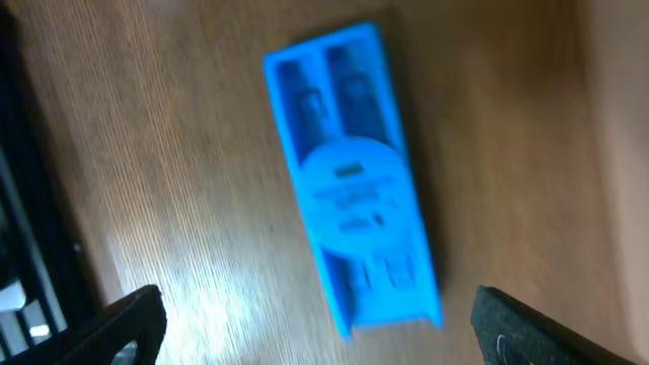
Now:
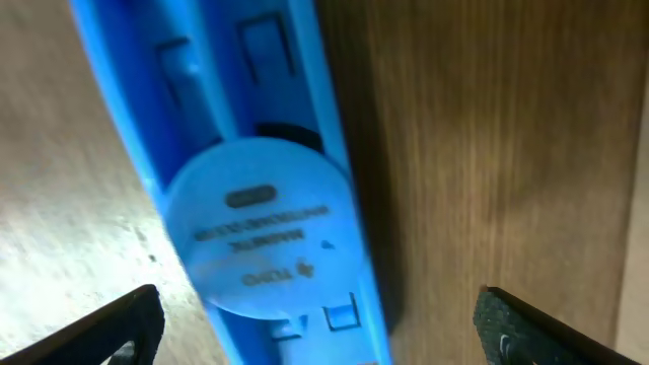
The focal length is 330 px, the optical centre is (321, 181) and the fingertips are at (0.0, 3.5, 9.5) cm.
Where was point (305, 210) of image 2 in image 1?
[379, 179]
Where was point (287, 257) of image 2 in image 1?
[367, 209]
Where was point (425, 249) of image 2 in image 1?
[460, 226]
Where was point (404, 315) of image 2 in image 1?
[448, 278]
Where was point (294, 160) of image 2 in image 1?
[373, 149]
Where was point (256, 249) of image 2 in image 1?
[348, 203]
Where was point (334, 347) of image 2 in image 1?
[395, 298]
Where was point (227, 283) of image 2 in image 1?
[329, 225]
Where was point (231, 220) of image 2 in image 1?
[336, 184]
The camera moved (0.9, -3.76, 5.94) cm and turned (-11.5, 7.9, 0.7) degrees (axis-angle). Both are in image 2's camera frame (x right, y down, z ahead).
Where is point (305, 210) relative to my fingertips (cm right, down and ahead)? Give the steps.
Same point in image 1: (379, 179)
Lens distortion: small
With the camera's turn undone = (379, 179) rotated by (11.5, -7.9, -0.7) degrees = (333, 112)
Shift in y = 112 − 210 = -98 px
Pixels from centre = 112 − 181 = -69 px
Depth = (focal length × move down − pixels from centre × move ahead) ÷ shift = (330 × (-3.76) − (-69) × 5.94) ÷ (-98) = (-1240.8 − (-409.86)) ÷ (-98) = -830.94 ÷ (-98) = 8.5 cm
Right of the camera = (x − centre x) × depth ÷ focal length = (305 − 321) × 8.5 ÷ 330 = -0.4 cm
Down from the camera = (y − centre y) × depth ÷ focal length = (210 − 181) × 8.5 ÷ 330 = 0.7 cm
From the fingertips = (right, down, depth) − fingertips = (-0.4, 0.7, 8.5) − (0.0, 3.5, 9.5) = (-0.4, -2.8, -1.0) cm
Between the fingers? no
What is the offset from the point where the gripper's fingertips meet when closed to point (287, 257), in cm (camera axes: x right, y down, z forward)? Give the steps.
Same point in image 1: (367, 209)
Lens distortion: small
With the camera's turn undone = (367, 209) rotated by (11.5, -7.9, -0.7) degrees = (321, 142)
Shift in y = 142 − 257 = -115 px
Pixels from centre = 142 − 181 = -39 px
Depth = (focal length × move down − pixels from centre × move ahead) ÷ shift = (330 × (-3.76) − (-39) × 5.94) ÷ (-115) = (-1240.8 − (-231.66)) ÷ (-115) = -1009.14 ÷ (-115) = 8.8 cm
Right of the camera = (x − centre x) × depth ÷ focal length = (287 − 321) × 8.8 ÷ 330 = -0.9 cm
Down from the camera = (y − centre y) × depth ÷ focal length = (257 − 181) × 8.8 ÷ 330 = 2.0 cm
From the fingertips = (right, down, depth) − fingertips = (-0.9, 2.0, 8.8) − (0.0, 3.5, 9.5) = (-0.9, -1.5, -0.7) cm
Between the fingers? maybe
